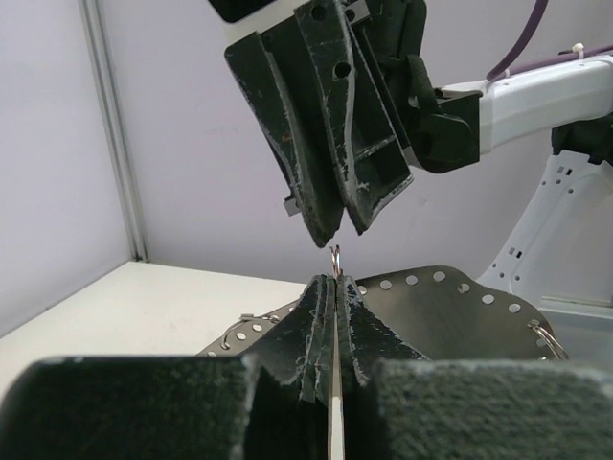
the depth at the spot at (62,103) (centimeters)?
It's 80 centimeters away.
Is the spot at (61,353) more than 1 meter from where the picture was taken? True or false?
false
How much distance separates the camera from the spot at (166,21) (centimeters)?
Looks like 80 centimeters.
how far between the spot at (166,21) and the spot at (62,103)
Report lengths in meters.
Approximately 0.24 meters.
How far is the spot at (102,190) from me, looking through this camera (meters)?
0.91 meters from the camera.
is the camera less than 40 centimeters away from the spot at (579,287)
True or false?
false
